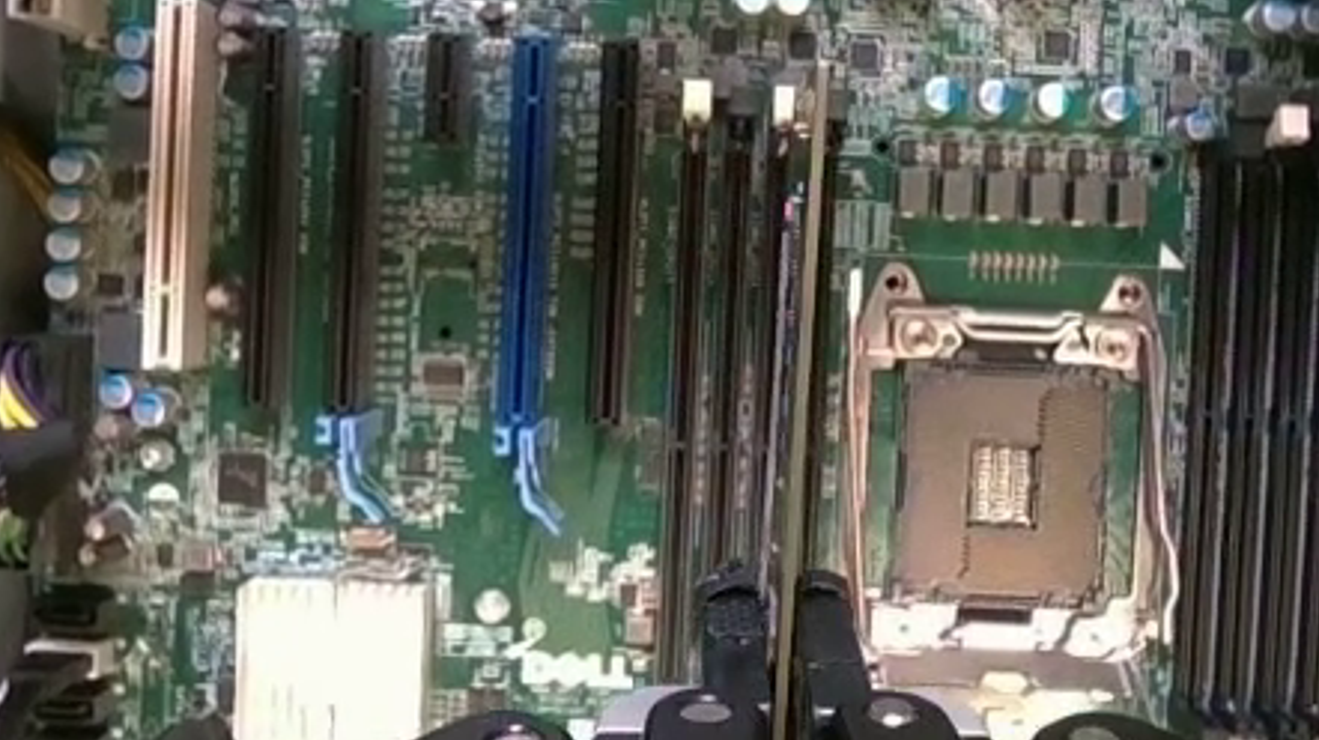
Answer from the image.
the processor socket width	77 mm
the processor socket z distance from camera	281 mm
